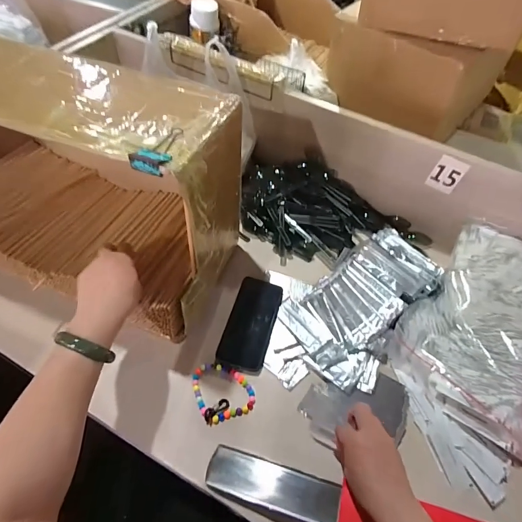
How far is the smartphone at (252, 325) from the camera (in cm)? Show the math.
Opposite edges: (263, 280), (236, 370)
Real size across the view ~ 16.7 cm
Size in pixels = sqrt((263 - 236)**2 + (370 - 280)**2) = 94 px
Focal length ~ 350 px
Depth = focal length * real size / size in pixels = 350 * 16.7 / 94 = 62.2 cm
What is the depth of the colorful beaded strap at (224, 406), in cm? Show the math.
Opposite edges: (208, 363), (227, 420)
Real size across the view ~ 9.6 cm
Size in pixels = sqrt((227 - 208)**2 + (420 - 363)**2) = 60 px
Depth = focal length * real size / size in pixels = 350 * 9.6 / 60 = 56.0 cm
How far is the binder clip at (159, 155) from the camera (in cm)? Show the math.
Opposite edges: (129, 161), (183, 131)
Real size across the view ~ 7.3 cm
Size in pixels = sqrt((183 - 129)**2 + (161 - 131)**2) = 62 px
Depth = focal length * real size / size in pixels = 350 * 7.3 / 62 = 41.2 cm
